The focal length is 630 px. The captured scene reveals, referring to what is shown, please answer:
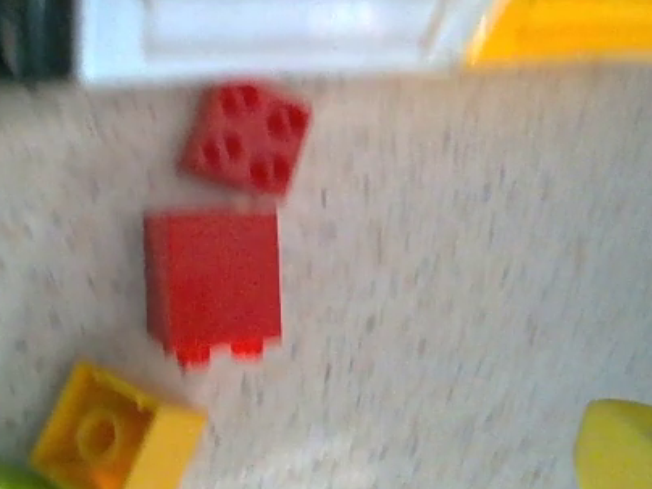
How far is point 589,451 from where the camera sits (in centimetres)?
9.6

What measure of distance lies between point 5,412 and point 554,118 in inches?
9.14

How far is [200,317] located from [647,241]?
22.1 centimetres

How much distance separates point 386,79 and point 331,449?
133mm

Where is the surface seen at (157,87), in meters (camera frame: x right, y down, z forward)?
(-0.053, -0.049, 0.190)

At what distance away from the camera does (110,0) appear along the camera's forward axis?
0.447 ft

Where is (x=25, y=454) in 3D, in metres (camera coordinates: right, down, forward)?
(-0.087, 0.061, 0.176)

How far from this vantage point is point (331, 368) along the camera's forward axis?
223mm

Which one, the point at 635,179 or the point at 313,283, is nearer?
the point at 313,283

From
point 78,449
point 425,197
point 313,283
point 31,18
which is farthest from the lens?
point 425,197

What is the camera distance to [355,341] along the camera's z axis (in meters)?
0.227

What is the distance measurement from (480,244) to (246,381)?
0.107m

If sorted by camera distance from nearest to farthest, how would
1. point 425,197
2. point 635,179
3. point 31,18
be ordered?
point 31,18 < point 425,197 < point 635,179

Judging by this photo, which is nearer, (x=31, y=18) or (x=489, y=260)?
(x=31, y=18)

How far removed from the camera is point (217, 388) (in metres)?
0.203

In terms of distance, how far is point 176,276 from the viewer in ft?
0.539

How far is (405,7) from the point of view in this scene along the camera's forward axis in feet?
0.597

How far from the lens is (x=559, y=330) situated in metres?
0.273

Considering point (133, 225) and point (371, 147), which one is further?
point (371, 147)

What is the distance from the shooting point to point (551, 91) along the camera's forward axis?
268mm

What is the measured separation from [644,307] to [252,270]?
204 millimetres

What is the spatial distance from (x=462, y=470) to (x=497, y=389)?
0.110ft

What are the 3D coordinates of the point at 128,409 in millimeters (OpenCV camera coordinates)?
(-54, 45, 170)
